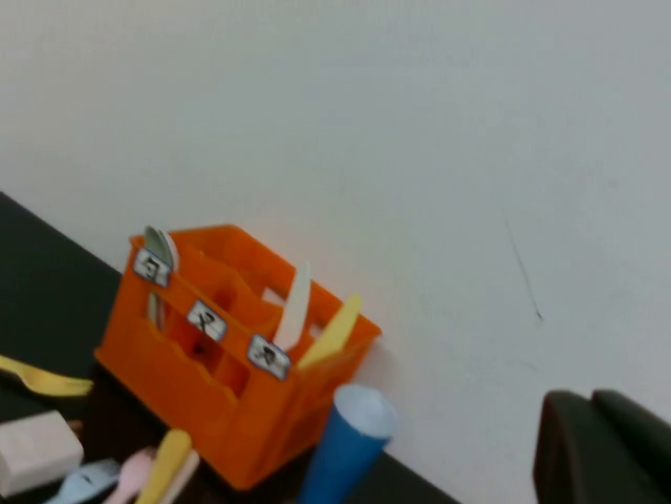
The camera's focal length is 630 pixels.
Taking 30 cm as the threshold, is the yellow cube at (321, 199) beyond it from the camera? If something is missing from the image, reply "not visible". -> not visible
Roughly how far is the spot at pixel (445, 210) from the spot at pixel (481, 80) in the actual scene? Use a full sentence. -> The Euclidean distance from the spot at pixel (445, 210) to the spot at pixel (481, 80) measures 11.6 cm.
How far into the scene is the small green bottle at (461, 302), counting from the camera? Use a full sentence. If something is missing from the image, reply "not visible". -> not visible
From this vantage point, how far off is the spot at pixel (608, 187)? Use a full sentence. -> From the viewpoint of this photo, the spot at pixel (608, 187) is 50.9 cm away.
